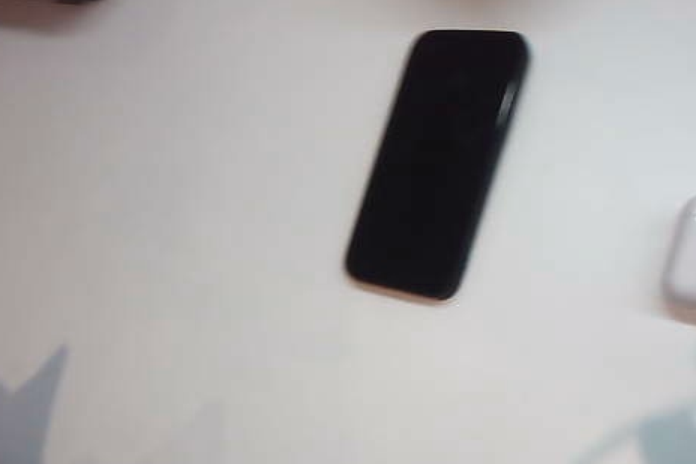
1. how long the phone at pixel x=450, y=117 is?
17 cm
